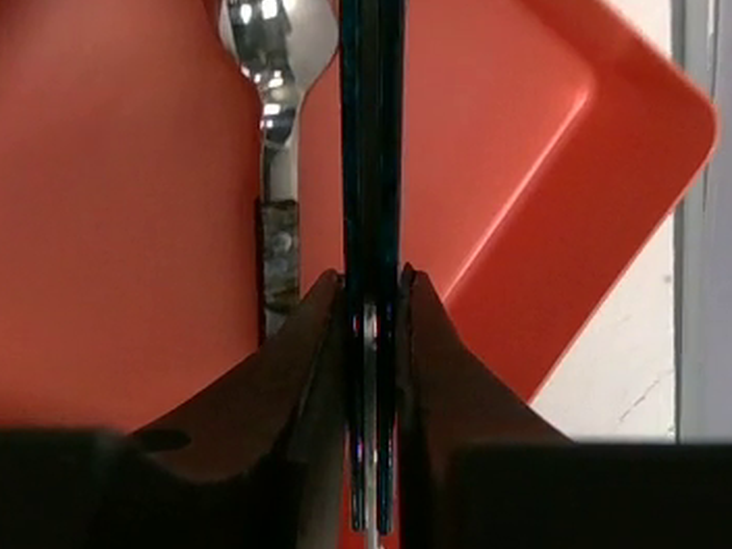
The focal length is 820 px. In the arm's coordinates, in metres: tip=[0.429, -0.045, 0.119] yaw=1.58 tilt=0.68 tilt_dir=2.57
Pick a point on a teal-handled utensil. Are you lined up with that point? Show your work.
Teal-handled utensil: at (371, 63)
Spot straight below the gripper: (245, 146)
Offset right in the image ≈ -0.011 m (measured in the arm's xy plane; from this camera angle, the point appears right of the landing spot)
Offset up in the image ≈ 0.046 m
Image right, in the arm's axes = (cos(yaw), sin(yaw)) = (cos(1.58), sin(1.58)) = (-0.009, 1.000)
Image up, in the arm's axes = (-sin(yaw), cos(yaw)) = (-1.000, -0.009)
Move = offset right × image right + offset up × image up = -0.011 × (-0.009, 1.000) + 0.046 × (-1.000, -0.009) = (-0.046, -0.011) m
Target = tip + move = (0.429, -0.045) + (-0.046, -0.011) = (0.383, -0.056) m
Length of the move = √((-0.046)² + (-0.011)²) = 0.047 m
Lined up (within 0.02 m)? 0.047 ≥ 0.02, so no
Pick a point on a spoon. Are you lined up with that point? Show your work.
Spoon: at (260, 32)
Spot straight below the gripper: (245, 146)
Offset right in the image ≈ 0.002 m
Offset up in the image ≈ 0.035 m
Image right, in the arm's axes = (cos(yaw), sin(yaw)) = (cos(1.58), sin(1.58)) = (-0.009, 1.000)
Image up, in the arm's axes = (-sin(yaw), cos(yaw)) = (-1.000, -0.009)
Move = offset right × image right + offset up × image up = 0.002 × (-0.009, 1.000) + 0.035 × (-1.000, -0.009) = (-0.035, 0.002) m
Target = tip + move = (0.429, -0.045) + (-0.035, 0.002) = (0.394, -0.043) m
Length of the move = √((-0.035)² + 0.002²) = 0.035 m
Lined up (within 0.02 m)? 0.035 ≥ 0.02, so no
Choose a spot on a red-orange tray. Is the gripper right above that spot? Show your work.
Red-orange tray: at (57, 188)
Spot straight below the gripper: (245, 146)
Offset right in the image ≈ -0.052 m
Offset up in the image ≈ -0.007 m
Image right, in the arm's axes = (cos(yaw), sin(yaw)) = (cos(1.58), sin(1.58)) = (-0.009, 1.000)
Image up, in the arm's axes = (-sin(yaw), cos(yaw)) = (-1.000, -0.009)
Move = offset right × image right + offset up × image up = -0.052 × (-0.009, 1.000) + (-0.007) × (-1.000, -0.009) = (0.007, -0.052) m
Target = tip + move = (0.429, -0.045) + (0.007, -0.052) = (0.436, -0.097) m
Length of the move = √(0.007² + (-0.052)²) = 0.052 m
Lined up (within 0.02 m)? 0.052 ≥ 0.02, so no
